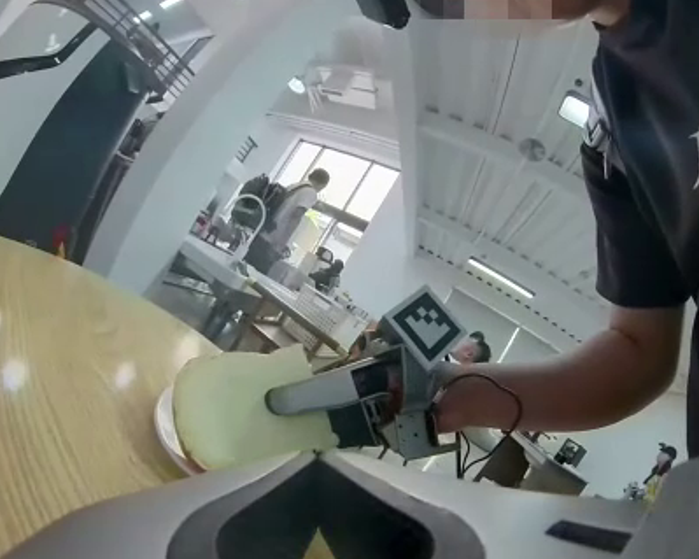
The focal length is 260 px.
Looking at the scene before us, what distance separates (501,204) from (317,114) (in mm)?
5300

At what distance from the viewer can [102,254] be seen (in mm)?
641

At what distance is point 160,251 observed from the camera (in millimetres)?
748

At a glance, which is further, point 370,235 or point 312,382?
point 370,235

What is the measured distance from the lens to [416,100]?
202.8cm

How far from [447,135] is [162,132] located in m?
2.265

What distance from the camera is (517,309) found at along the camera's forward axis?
486.7cm

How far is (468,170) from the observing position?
9.175 feet

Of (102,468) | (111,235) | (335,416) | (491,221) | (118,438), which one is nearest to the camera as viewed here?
(102,468)

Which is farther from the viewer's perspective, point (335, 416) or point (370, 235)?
point (370, 235)

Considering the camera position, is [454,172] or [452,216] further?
[452,216]

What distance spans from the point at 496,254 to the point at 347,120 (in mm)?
4602

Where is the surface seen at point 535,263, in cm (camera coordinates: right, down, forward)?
(273.1, -29.4, 357.6)

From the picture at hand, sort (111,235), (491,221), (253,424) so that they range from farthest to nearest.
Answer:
(491,221) > (111,235) > (253,424)

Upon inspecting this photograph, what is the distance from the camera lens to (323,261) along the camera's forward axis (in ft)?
12.115

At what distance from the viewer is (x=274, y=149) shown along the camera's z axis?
6.844m

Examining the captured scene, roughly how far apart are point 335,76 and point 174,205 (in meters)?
6.177

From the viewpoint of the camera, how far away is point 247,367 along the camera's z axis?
0.214 m

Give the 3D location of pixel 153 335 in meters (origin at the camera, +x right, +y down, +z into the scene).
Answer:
(-0.263, 0.070, 0.293)

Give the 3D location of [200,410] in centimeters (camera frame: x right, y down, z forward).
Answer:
(-12.3, 10.8, 18.1)

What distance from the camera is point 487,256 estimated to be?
3.824m

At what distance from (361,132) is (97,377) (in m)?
6.628

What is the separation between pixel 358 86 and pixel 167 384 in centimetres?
652.0
